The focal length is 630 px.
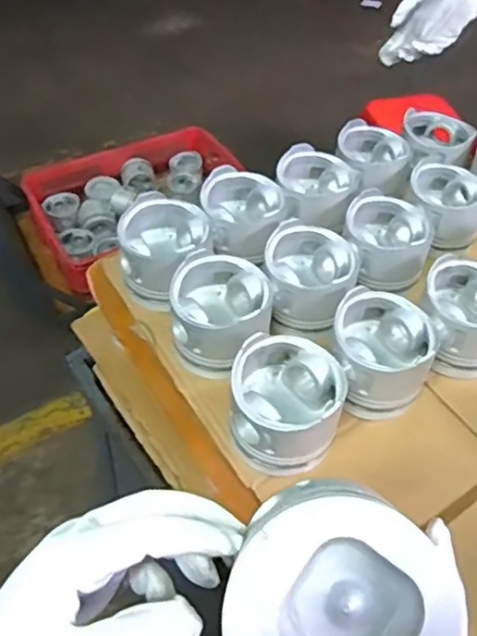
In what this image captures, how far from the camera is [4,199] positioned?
1.851m

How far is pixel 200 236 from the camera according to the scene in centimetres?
69.9

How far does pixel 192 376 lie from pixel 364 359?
0.183m

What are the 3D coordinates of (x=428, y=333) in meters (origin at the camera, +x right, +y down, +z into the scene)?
(0.189, 0.015, 0.614)

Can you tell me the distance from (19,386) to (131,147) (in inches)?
31.06

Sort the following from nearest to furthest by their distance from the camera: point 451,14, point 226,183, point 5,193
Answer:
point 226,183 → point 451,14 → point 5,193

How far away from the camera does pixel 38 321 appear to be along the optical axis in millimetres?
1881

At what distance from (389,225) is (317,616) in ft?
1.781

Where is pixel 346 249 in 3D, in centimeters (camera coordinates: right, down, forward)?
(11.9, -7.6, 68.1)

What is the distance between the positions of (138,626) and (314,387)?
0.334 m

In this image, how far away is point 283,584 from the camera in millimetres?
284

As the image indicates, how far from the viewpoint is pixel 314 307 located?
656 mm

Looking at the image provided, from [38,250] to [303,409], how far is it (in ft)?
4.666

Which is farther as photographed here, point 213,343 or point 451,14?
point 451,14

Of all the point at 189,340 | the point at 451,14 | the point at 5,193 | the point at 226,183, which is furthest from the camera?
the point at 5,193

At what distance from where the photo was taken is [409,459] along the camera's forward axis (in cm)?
60.8

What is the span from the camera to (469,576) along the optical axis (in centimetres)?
52.9

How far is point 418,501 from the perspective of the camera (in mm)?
580

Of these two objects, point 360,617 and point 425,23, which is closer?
point 360,617

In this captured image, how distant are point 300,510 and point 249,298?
377mm

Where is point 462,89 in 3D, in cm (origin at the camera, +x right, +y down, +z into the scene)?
(91.3, -93.3, 245.3)

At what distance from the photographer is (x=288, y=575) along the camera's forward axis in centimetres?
28.5

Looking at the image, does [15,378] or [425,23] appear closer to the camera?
[425,23]
